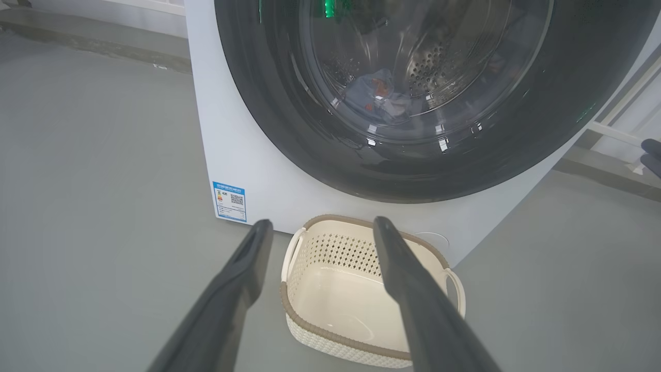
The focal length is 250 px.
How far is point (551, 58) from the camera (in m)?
0.270
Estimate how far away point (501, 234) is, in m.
0.711
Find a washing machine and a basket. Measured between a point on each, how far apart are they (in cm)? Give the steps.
Washing machine: pixel (395, 109), depth ≈ 40.2 cm
Basket: pixel (343, 315), depth ≈ 47.4 cm
Gap in the image plane ≈ 37.8 cm
Depth gap = 47.4 - 40.2 = 7.2 cm
Straight-line distance = √(gap in the image plane² + depth gap²) = √(37.8² + 7.2²) = 38.5 cm
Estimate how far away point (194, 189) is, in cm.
62.8
